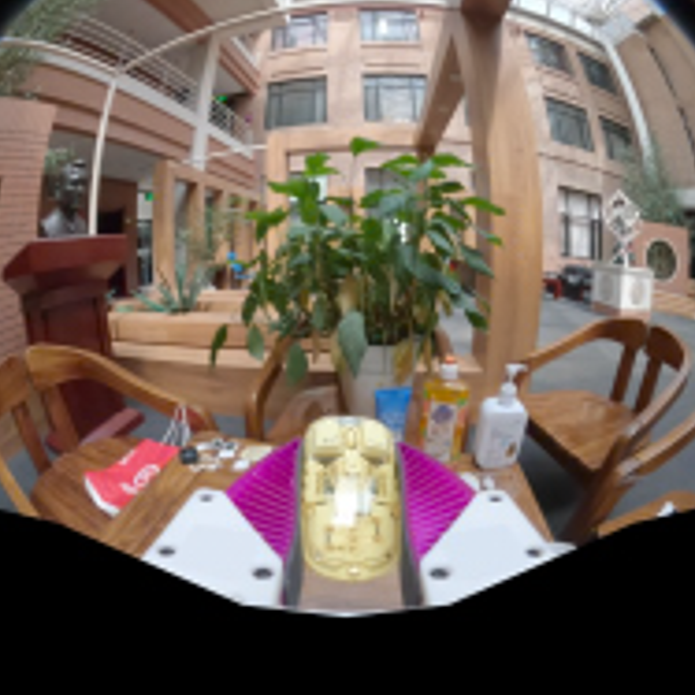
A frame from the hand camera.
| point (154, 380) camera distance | 1.83 metres |
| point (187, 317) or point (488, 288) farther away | point (187, 317) |
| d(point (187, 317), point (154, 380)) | 0.66 metres |
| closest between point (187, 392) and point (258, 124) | point (187, 392) |
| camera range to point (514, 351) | 1.53 metres |
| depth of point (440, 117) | 2.81 metres |
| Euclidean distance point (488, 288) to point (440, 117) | 2.61 metres |
